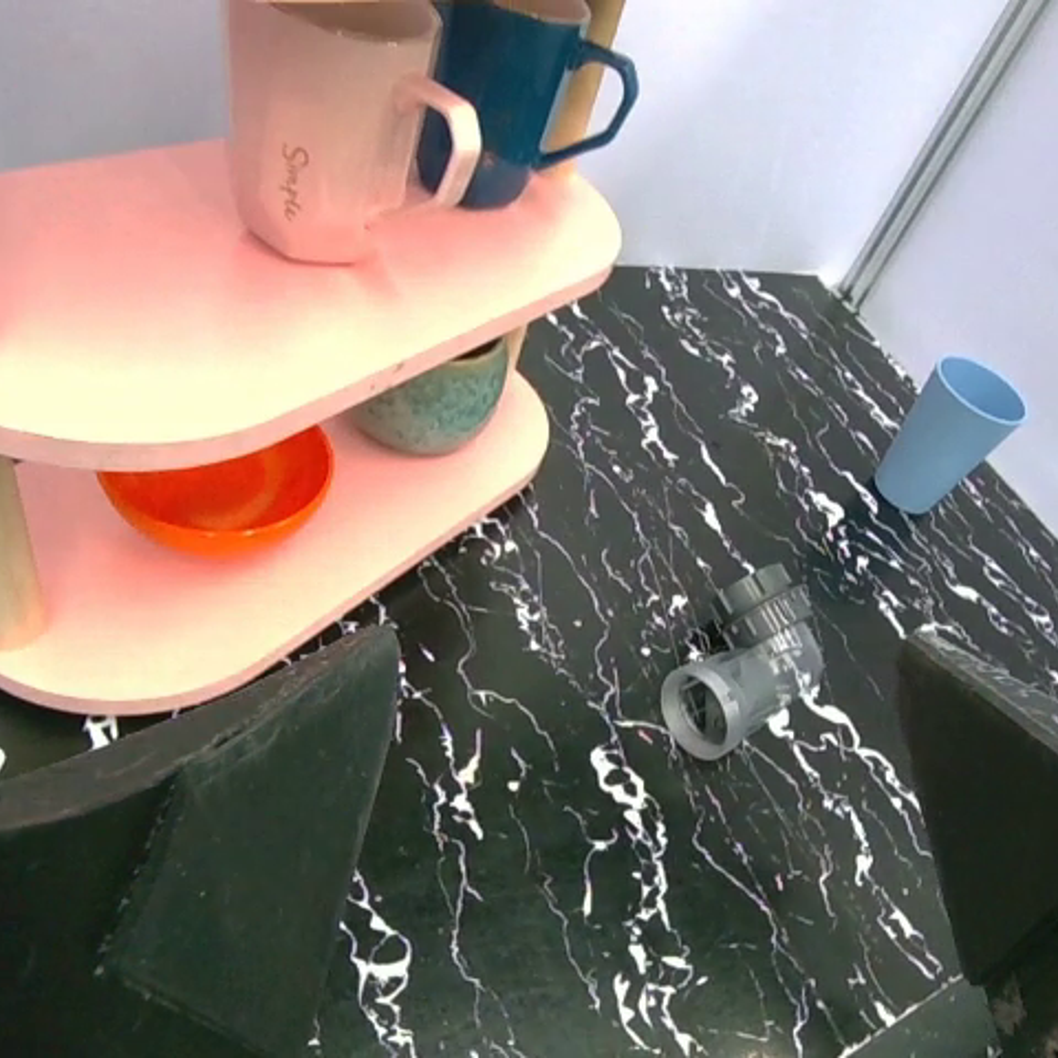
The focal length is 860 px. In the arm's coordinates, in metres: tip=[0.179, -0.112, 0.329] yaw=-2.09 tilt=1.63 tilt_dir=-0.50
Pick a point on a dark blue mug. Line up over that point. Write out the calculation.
Dark blue mug: pixel (508, 60)
Going straight down, the gripper lands: below the image
Gap right in the image ~ -0.061 m
Gap up in the image ~ 0.366 m
Image right, in the arm's axes = (cos(yaw), sin(yaw)) = (cos(-2.09), sin(-2.09)) = (-0.496, -0.868)
Image up, in the arm's axes = (-sin(yaw), cos(yaw)) = (0.868, -0.496)
Move = gap right * image right + gap up * image up = -0.061 * (-0.496, -0.868) + 0.366 * (0.868, -0.496) = (0.348, -0.129) m
Target = tip + move = (0.179, -0.112) + (0.348, -0.129) = (0.527, -0.241) m
Length of the move = sqrt(0.348**2 + (-0.129)**2) = 0.371 m
Lined up before moving (within 0.02 m)? 0.371 >= 0.02, so no
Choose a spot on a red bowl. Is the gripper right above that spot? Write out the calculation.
Red bowl: pixel (228, 508)
Going straight down, the gripper lands: below the image
Gap right in the image ~ -0.145 m
Gap up in the image ~ 0.239 m
Image right, in the arm's axes = (cos(yaw), sin(yaw)) = (cos(-2.09), sin(-2.09)) = (-0.496, -0.868)
Image up, in the arm's axes = (-sin(yaw), cos(yaw)) = (0.868, -0.496)
Move = gap right * image right + gap up * image up = -0.145 * (-0.496, -0.868) + 0.239 * (0.868, -0.496) = (0.279, 0.007) m
Target = tip + move = (0.179, -0.112) + (0.279, 0.007) = (0.458, -0.105) m
Length of the move = sqrt(0.279**2 + 0.007**2) = 0.279 m
Lined up (within 0.02 m)? 0.279 >= 0.02, so no
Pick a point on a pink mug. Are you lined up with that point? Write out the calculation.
Pink mug: pixel (331, 87)
Going straight down, the gripper lands: below the image
Gap right in the image ~ -0.119 m
Gap up in the image ~ 0.264 m
Image right, in the arm's axes = (cos(yaw), sin(yaw)) = (cos(-2.09), sin(-2.09)) = (-0.496, -0.868)
Image up, in the arm's axes = (-sin(yaw), cos(yaw)) = (0.868, -0.496)
Move = gap right * image right + gap up * image up = -0.119 * (-0.496, -0.868) + 0.264 * (0.868, -0.496) = (0.288, -0.028) m
Target = tip + move = (0.179, -0.112) + (0.288, -0.028) = (0.467, -0.140) m
Length of the move = sqrt(0.288**2 + (-0.028)**2) = 0.289 m
Lined up (within 0.02 m)? 0.289 >= 0.02, so no
